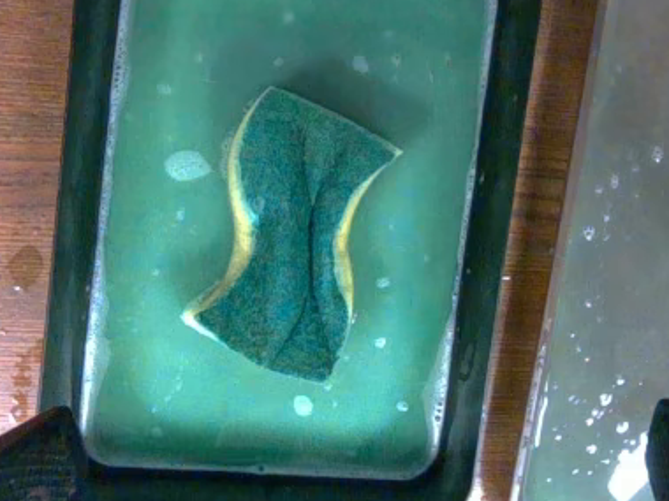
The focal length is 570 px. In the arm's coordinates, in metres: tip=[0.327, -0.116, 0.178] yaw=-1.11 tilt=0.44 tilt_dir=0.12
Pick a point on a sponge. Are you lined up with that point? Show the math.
Sponge: at (307, 160)
Going straight down, the gripper lands at: (311, 290)
Gap right in the image ≈ -0.002 m
Gap up in the image ≈ 0.058 m
Image right, in the arm's axes = (cos(yaw), sin(yaw)) = (cos(-1.11), sin(-1.11)) = (0.445, -0.896)
Image up, in the arm's axes = (-sin(yaw), cos(yaw)) = (0.896, 0.445)
Move = gap right × image right + gap up × image up = -0.002 × (0.445, -0.896) + 0.058 × (0.896, 0.445) = (0.051, 0.028) m
Target = tip + move = (0.327, -0.116) + (0.051, 0.028) = (0.378, -0.088) m
Distance to move = √(0.051² + 0.028²) = 0.058 m
Lined up (within 0.02 m)? 0.058 ≥ 0.02, so no
